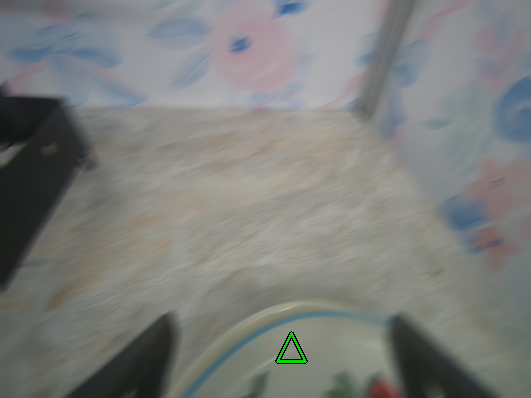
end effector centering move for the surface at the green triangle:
0.7 cm to the right, 5.3 cm down
